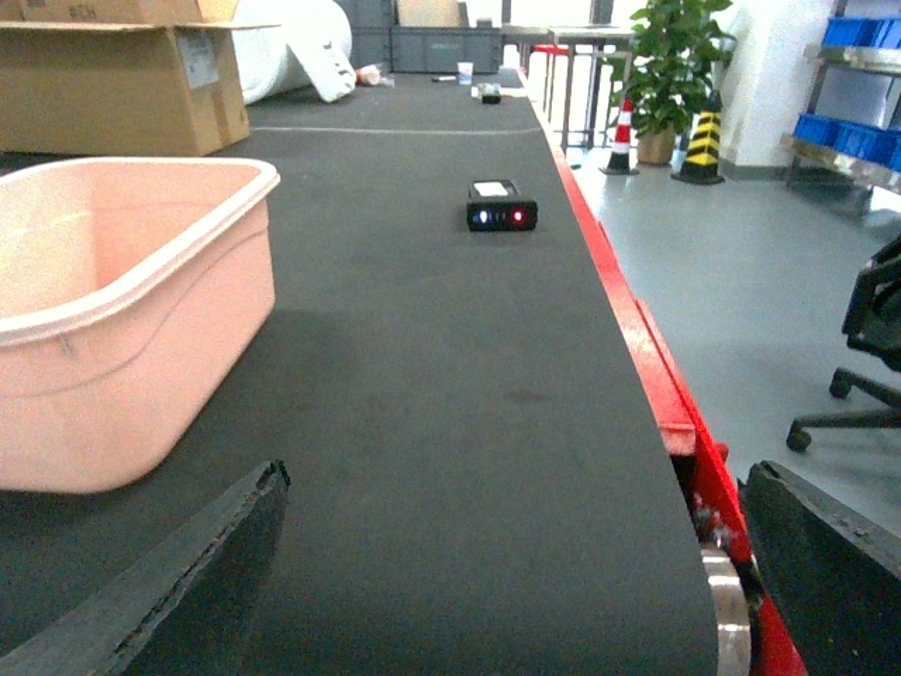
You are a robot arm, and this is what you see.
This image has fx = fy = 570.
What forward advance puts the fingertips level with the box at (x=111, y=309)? 17.8cm
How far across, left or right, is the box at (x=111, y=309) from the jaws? 19.0cm to the left
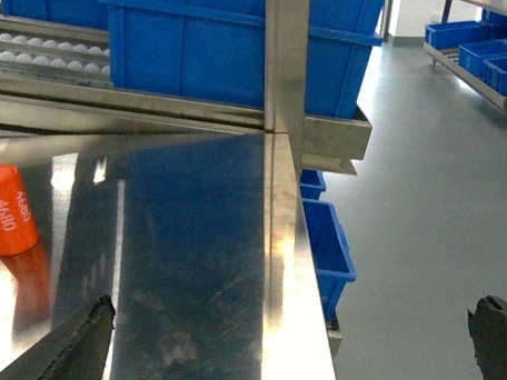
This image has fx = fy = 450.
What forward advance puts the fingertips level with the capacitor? 28.6cm
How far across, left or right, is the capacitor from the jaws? 25.0cm to the left
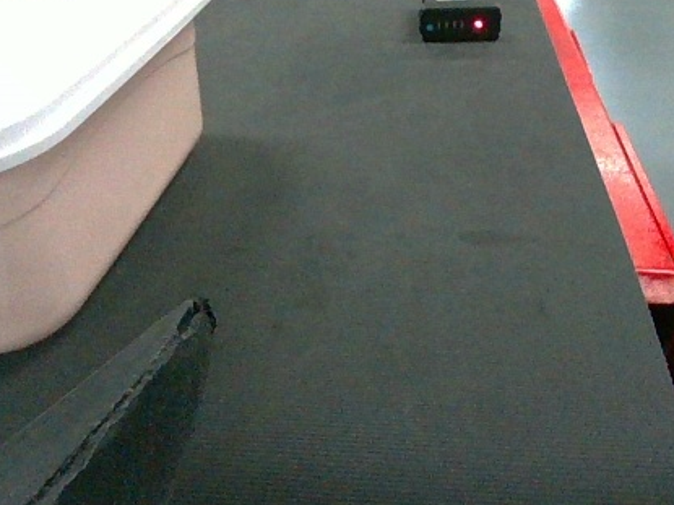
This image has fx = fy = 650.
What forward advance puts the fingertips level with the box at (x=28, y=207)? 19.3cm
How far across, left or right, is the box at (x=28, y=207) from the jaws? 20.6cm to the left
